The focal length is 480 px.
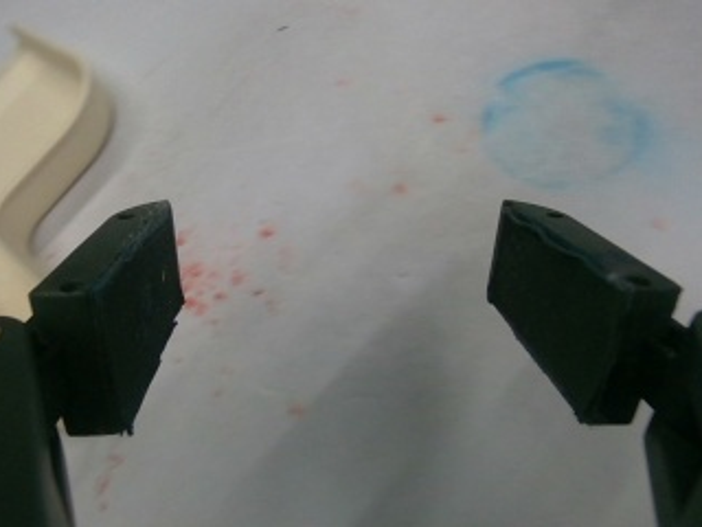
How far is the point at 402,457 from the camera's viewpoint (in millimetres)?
120

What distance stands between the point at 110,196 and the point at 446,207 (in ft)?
0.410

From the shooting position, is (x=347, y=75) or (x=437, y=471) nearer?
(x=437, y=471)

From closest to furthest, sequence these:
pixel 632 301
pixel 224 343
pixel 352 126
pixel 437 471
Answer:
pixel 632 301, pixel 437 471, pixel 224 343, pixel 352 126

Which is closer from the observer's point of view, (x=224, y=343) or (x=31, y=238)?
(x=224, y=343)

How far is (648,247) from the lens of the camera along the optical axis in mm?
131

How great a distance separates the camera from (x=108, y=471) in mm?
131

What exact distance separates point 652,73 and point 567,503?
0.127 metres

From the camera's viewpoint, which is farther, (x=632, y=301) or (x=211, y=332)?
(x=211, y=332)

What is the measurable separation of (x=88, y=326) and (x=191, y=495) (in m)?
0.077

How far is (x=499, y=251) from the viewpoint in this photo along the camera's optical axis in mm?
103

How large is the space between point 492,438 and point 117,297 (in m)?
0.092

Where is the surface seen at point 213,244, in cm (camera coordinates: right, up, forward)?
(-4.6, 0.6, 15.7)

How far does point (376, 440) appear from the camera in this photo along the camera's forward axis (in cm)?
12.3

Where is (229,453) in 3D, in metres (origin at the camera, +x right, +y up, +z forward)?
(-0.034, -0.052, 0.128)

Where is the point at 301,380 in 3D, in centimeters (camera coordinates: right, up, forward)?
(-1.4, -3.3, 13.3)

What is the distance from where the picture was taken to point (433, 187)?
5.92 inches

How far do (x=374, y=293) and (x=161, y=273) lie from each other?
64mm

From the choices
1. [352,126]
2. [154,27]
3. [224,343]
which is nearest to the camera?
[224,343]

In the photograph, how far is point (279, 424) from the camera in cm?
12.9

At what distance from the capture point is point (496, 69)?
0.165m

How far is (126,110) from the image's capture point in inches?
7.65
